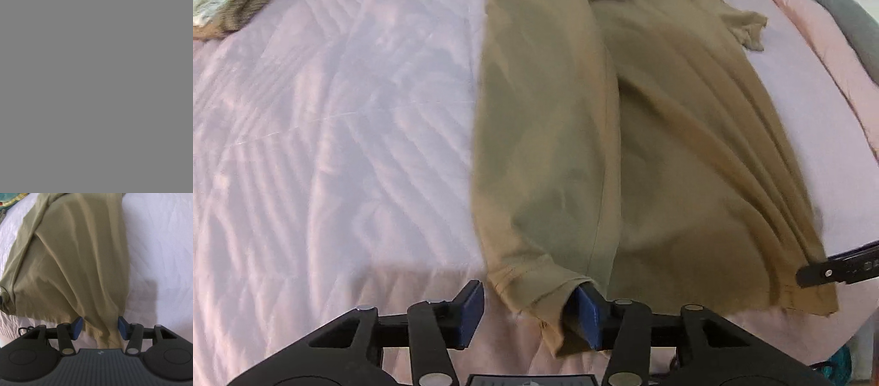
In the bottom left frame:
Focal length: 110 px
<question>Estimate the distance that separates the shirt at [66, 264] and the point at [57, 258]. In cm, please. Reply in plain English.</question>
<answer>It's about 1.9 centimetres.</answer>
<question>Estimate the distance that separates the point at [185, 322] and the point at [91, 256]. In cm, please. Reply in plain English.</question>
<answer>It's about 18.8 centimetres.</answer>
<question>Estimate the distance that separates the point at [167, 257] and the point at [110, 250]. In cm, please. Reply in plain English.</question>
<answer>It's about 10.2 centimetres.</answer>
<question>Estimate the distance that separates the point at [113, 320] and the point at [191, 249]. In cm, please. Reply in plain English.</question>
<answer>It's about 18.5 centimetres.</answer>
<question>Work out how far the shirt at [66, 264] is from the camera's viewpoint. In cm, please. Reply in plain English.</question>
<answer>I'd estimate 15.2 centimetres.</answer>
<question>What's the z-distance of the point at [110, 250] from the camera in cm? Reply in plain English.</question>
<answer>13.2 centimetres, roughly.</answer>
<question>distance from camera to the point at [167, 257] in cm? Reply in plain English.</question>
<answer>It's about 15.2 centimetres away.</answer>
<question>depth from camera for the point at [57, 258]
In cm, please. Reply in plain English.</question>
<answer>It's roughly 15.5 centimetres from the lens.</answer>
